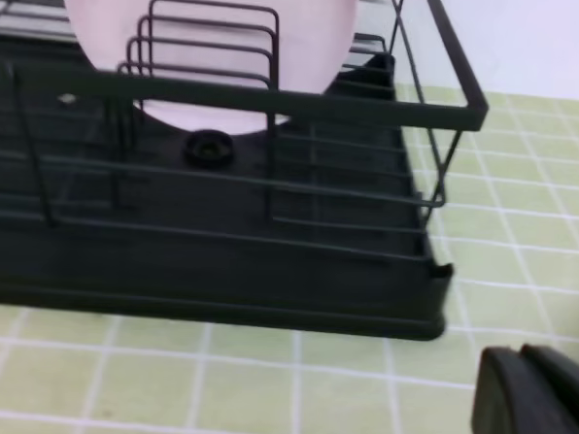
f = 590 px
Which is nearer in depth, the spot at pixel [93, 396] or the pink plate at [213, 58]?
the spot at pixel [93, 396]
Which is nearer in depth, the spot at pixel [559, 49] or the spot at pixel [458, 343]?
the spot at pixel [458, 343]
Which is nearer in depth, the spot at pixel [253, 358] or the spot at pixel [321, 259]?
the spot at pixel [253, 358]
Which is nearer in depth, the spot at pixel [321, 157] or the spot at pixel [476, 311]?
the spot at pixel [476, 311]
